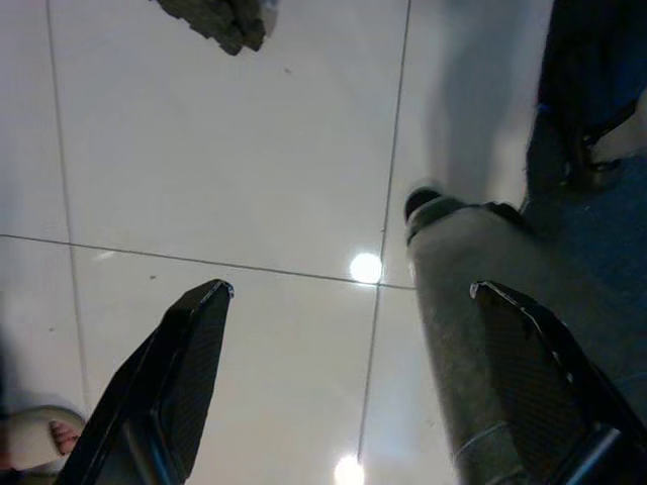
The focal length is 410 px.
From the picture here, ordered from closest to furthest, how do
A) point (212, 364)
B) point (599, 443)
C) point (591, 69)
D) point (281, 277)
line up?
point (599, 443), point (212, 364), point (591, 69), point (281, 277)

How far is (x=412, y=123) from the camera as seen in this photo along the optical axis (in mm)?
624

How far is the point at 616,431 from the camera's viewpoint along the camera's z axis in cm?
6.7

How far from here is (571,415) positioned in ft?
0.236

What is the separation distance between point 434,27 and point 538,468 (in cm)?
62.6

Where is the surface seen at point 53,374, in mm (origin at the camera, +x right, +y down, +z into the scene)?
(-568, 277, 856)

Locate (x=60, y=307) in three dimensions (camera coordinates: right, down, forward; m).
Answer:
(-0.525, 0.131, 0.812)

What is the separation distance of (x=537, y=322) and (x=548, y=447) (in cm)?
2.4

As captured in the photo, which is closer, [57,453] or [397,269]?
[397,269]

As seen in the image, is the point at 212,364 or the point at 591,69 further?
the point at 591,69

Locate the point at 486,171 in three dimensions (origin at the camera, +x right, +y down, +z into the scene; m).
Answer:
(0.241, -0.106, 0.626)

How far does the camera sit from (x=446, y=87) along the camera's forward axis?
0.605 m

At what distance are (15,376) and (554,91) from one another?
1.136 m

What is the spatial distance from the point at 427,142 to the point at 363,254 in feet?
0.663

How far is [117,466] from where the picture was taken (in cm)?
6.5

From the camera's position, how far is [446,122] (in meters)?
0.617

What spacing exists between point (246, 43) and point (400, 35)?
225 millimetres

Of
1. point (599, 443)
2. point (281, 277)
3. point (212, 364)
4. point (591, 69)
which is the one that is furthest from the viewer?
point (281, 277)

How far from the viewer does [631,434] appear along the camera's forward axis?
2.67 inches

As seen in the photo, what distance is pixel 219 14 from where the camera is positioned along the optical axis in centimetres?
51.7

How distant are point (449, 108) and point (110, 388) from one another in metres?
0.623

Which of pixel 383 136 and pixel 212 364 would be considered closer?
pixel 212 364

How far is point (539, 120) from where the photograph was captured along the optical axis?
60.3cm
